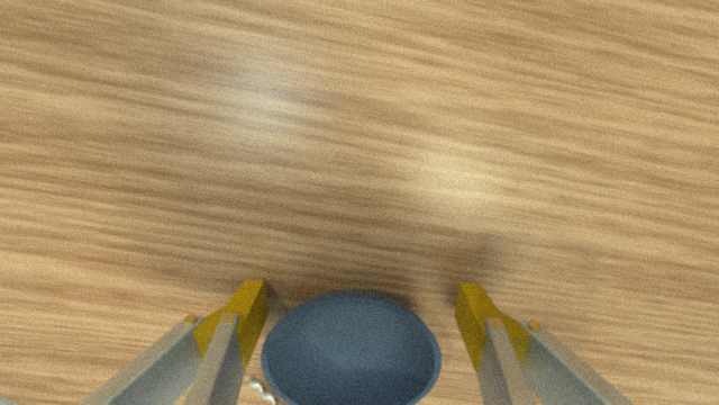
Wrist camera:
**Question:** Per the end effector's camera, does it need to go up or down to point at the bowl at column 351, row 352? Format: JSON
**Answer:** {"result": "down"}

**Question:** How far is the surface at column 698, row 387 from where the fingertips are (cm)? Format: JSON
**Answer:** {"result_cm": 21.6}

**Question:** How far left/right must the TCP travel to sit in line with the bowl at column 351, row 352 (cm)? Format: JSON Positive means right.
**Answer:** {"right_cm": -0.6}

